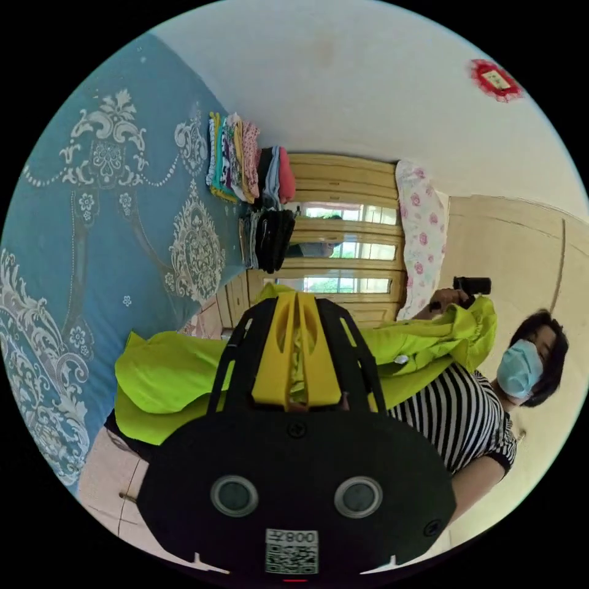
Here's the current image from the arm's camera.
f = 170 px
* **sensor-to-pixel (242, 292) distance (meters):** 1.94
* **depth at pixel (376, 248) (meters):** 1.79
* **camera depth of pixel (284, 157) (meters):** 1.02
